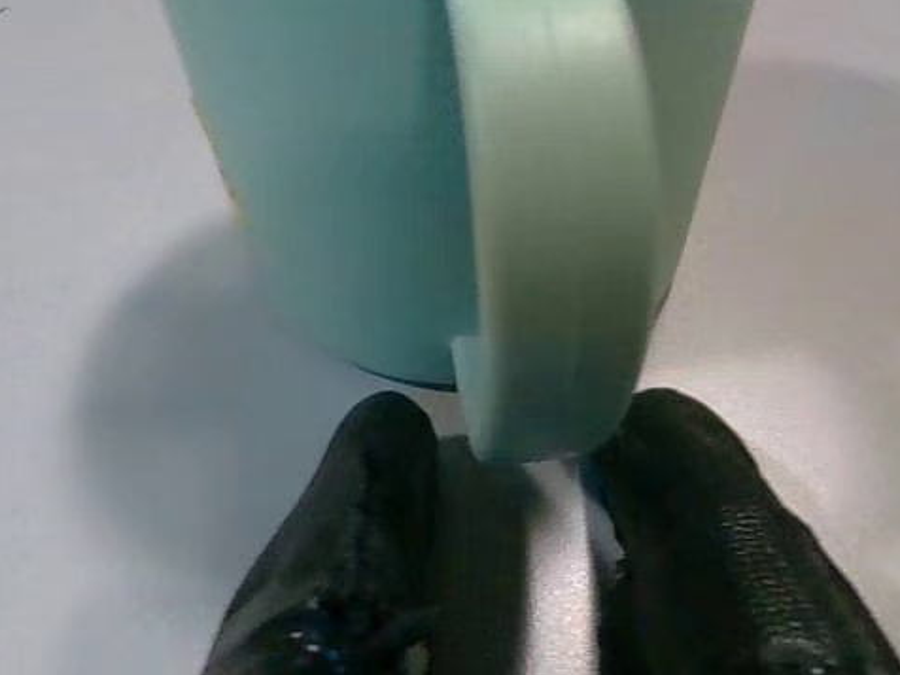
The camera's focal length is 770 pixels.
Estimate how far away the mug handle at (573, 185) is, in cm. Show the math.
Real span ≈ 1.3 cm
Opposite edges: (469, 190), (656, 182)
Apparent span = √((656 − 469)² + (190 − 182)²) = 187 px
Depth = focal length × real span ÷ apparent span = 770 × 1.3 ÷ 187 = 5.4 cm
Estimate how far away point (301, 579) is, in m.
0.066
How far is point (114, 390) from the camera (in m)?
0.119
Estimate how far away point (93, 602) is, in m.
0.099
